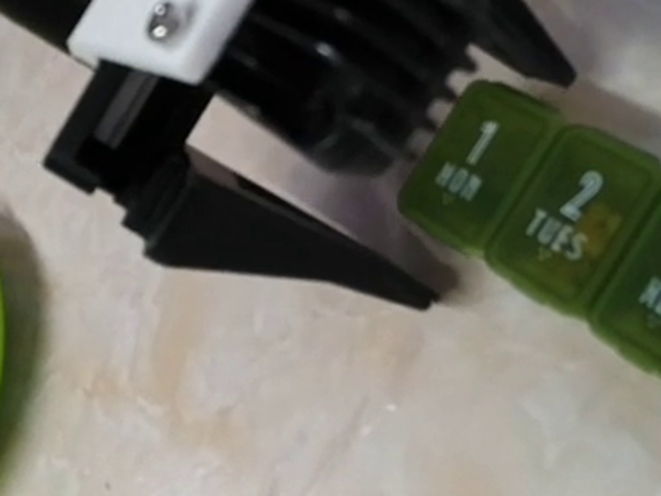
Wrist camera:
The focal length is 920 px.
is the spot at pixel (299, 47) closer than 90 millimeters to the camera no
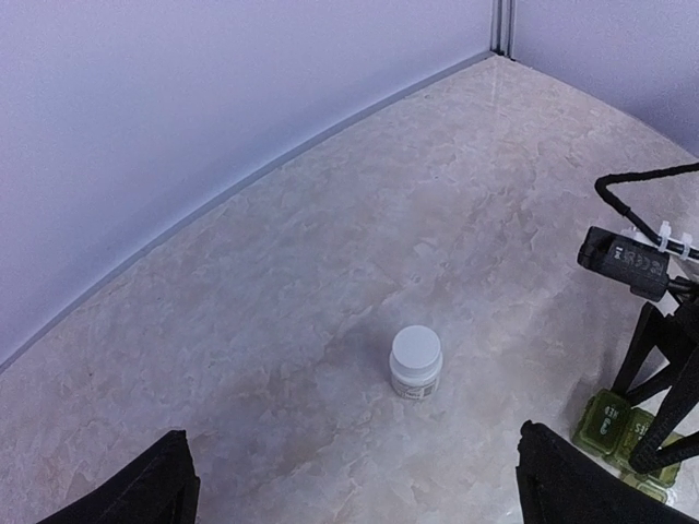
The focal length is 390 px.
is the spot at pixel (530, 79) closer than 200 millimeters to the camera no
